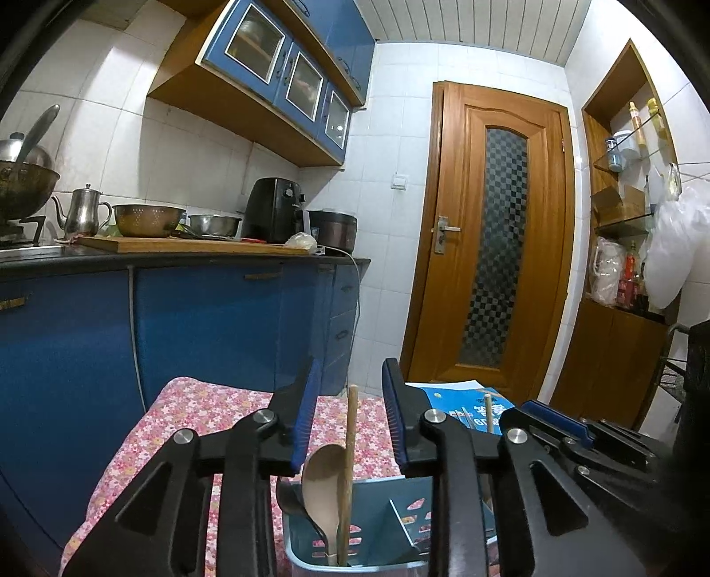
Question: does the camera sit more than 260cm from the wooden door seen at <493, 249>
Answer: no

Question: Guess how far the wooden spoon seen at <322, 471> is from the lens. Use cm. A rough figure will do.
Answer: Somewhere near 12cm.

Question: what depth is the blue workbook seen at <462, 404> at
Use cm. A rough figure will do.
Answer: Its depth is about 42cm.

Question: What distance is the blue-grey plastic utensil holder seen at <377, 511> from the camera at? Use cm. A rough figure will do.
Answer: It's about 14cm away.

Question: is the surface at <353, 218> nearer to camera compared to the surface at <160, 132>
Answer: no

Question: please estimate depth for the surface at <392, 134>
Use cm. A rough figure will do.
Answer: Somewhere near 138cm.

